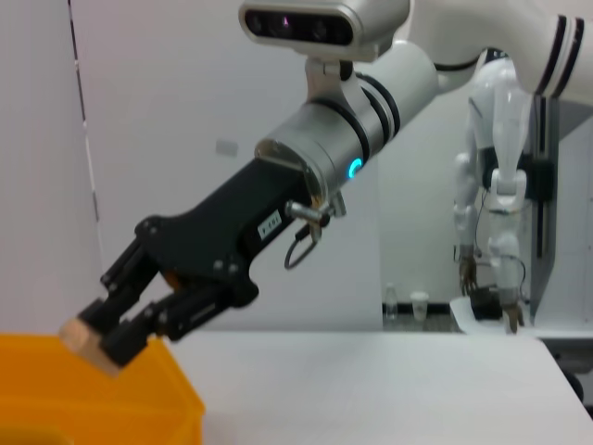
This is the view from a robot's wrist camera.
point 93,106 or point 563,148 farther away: point 563,148
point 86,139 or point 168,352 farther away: point 86,139
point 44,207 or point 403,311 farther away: point 403,311
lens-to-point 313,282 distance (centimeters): 79.2
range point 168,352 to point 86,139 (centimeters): 43.8
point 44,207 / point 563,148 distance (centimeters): 166.6
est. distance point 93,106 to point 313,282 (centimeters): 39.2
